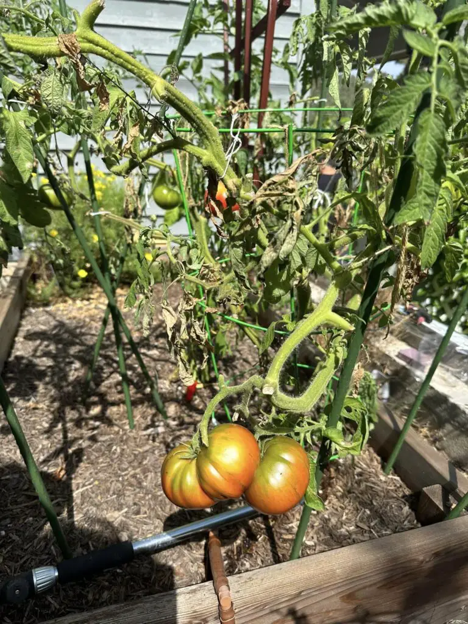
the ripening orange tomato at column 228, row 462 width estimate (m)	0.096
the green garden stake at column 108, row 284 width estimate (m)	0.011
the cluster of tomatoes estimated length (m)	0.185
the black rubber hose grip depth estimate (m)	0.905
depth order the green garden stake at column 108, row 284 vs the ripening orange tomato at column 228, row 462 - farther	green garden stake
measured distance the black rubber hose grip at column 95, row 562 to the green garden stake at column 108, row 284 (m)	0.547
